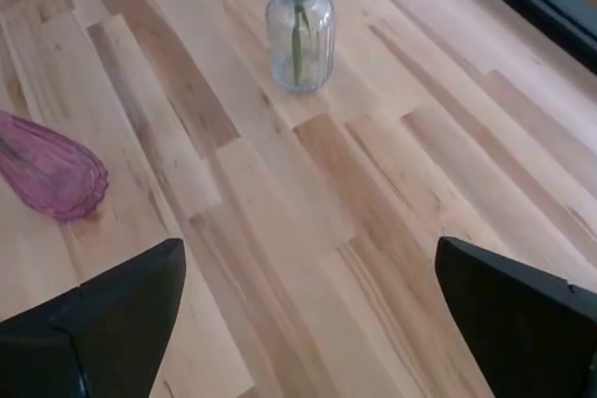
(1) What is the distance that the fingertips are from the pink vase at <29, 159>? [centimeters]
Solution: 26.9 centimetres
